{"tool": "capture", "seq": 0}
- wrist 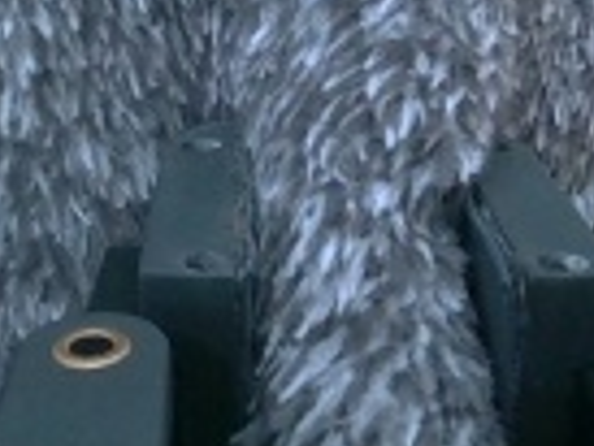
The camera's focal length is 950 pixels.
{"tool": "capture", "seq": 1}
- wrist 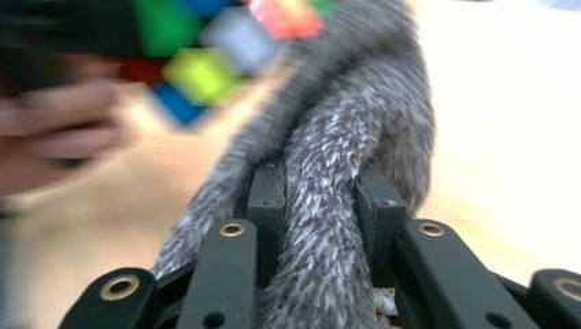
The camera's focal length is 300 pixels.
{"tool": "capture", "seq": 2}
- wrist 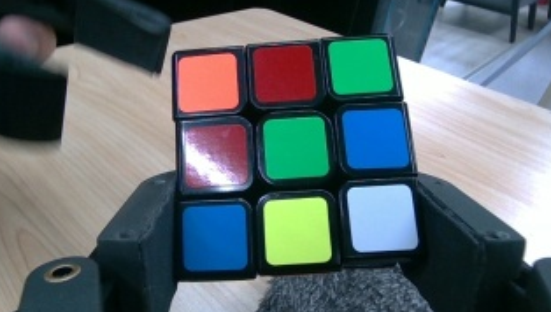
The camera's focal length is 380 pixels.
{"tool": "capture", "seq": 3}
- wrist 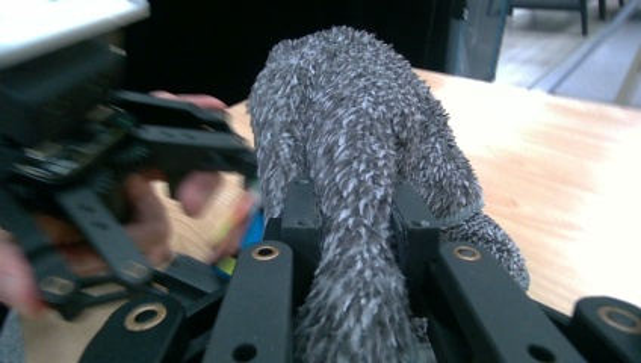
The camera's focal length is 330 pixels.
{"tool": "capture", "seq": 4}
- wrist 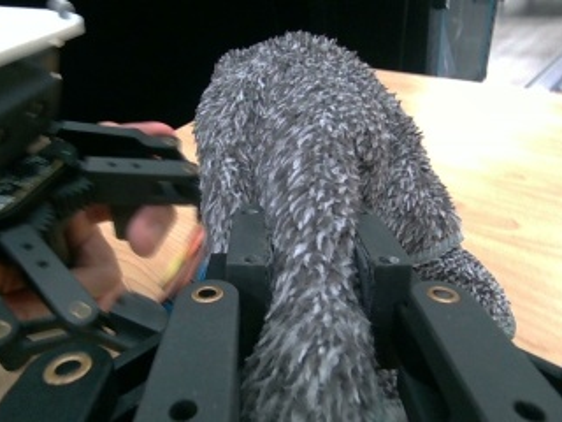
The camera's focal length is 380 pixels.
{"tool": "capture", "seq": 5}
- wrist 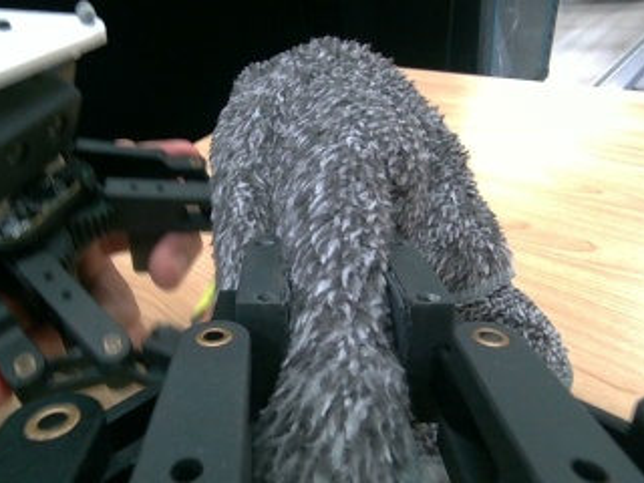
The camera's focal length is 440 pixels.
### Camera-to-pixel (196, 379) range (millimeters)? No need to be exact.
around 60 millimetres

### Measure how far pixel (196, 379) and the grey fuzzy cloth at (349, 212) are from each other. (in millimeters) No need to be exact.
around 43 millimetres

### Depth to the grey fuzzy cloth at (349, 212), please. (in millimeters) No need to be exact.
around 86 millimetres

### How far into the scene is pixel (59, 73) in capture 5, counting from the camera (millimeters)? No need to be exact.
around 133 millimetres

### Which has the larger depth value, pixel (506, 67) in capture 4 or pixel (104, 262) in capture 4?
pixel (506, 67) in capture 4

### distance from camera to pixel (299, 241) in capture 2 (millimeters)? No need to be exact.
around 77 millimetres

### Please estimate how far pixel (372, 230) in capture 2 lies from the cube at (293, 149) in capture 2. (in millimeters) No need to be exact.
around 24 millimetres

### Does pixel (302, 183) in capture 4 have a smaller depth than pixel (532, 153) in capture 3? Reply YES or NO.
YES

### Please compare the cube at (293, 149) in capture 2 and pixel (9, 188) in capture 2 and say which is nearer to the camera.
the cube at (293, 149) in capture 2

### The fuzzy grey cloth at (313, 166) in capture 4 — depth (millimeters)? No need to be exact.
around 92 millimetres

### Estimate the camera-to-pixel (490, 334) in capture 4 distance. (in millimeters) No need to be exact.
around 61 millimetres

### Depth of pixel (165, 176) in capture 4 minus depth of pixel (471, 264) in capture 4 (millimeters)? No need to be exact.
around 37 millimetres

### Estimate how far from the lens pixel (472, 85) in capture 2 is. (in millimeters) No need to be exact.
around 458 millimetres

